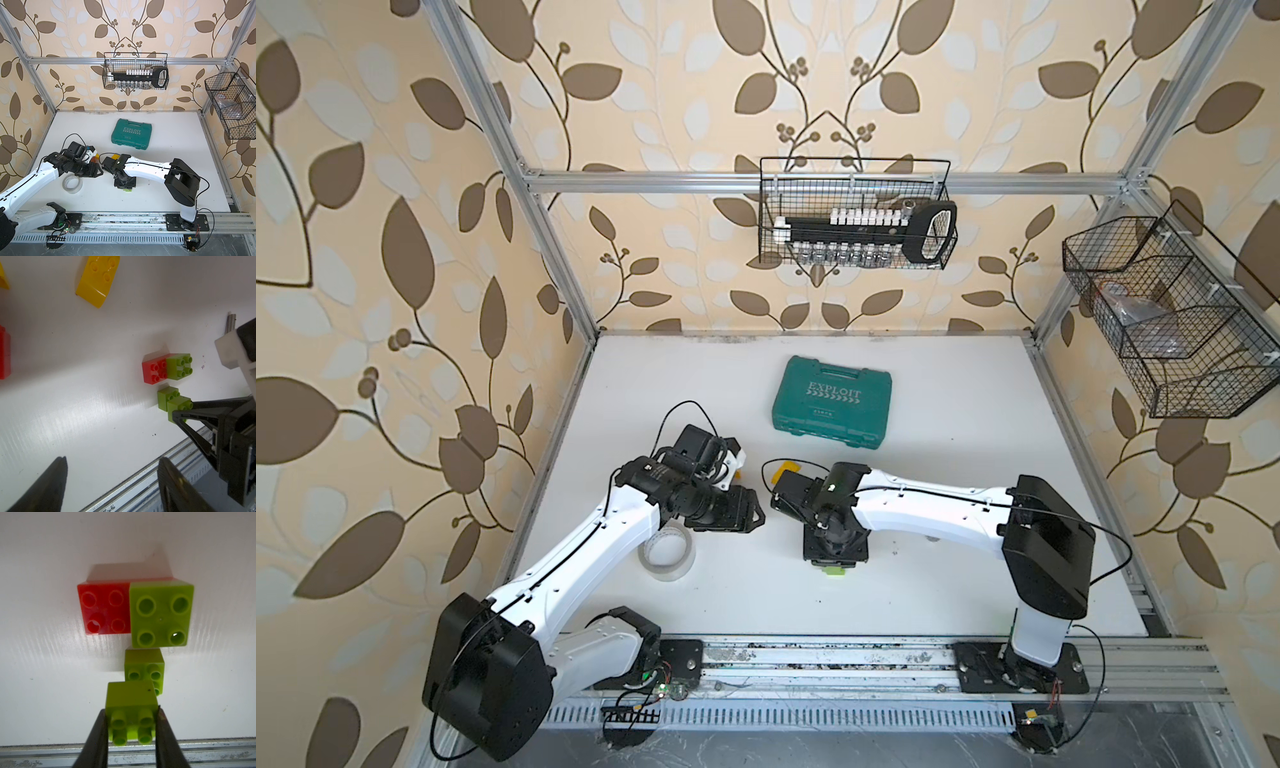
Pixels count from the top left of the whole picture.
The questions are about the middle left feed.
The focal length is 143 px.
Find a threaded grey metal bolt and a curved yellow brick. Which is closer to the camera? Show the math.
Threaded grey metal bolt: pixel (231, 322), depth ≈ 29.6 cm
Curved yellow brick: pixel (97, 280), depth ≈ 15.5 cm
Comparison: 15.5 < 29.6
Answer: curved yellow brick
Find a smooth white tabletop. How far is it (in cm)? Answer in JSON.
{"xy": [64, 399], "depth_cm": 17.9}
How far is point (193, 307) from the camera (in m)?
0.25
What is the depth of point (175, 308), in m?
0.23
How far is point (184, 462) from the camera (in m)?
0.32
